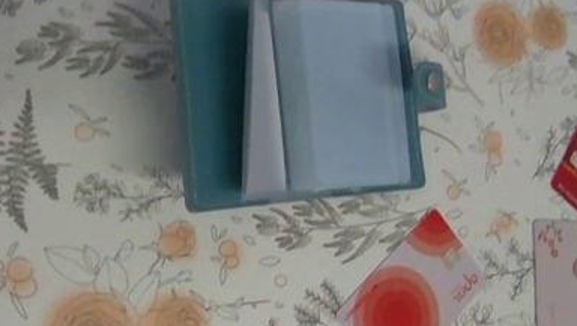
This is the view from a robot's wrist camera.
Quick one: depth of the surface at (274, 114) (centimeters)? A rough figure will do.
32
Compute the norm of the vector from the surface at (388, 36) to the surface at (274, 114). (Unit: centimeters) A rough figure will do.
8
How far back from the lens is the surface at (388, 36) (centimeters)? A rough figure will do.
35
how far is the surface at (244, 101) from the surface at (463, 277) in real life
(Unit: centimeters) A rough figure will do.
17
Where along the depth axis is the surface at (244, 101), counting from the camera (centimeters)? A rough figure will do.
29
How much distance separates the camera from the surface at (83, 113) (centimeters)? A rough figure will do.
29
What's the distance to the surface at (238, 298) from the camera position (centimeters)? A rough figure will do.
31
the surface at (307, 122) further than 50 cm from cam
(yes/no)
no
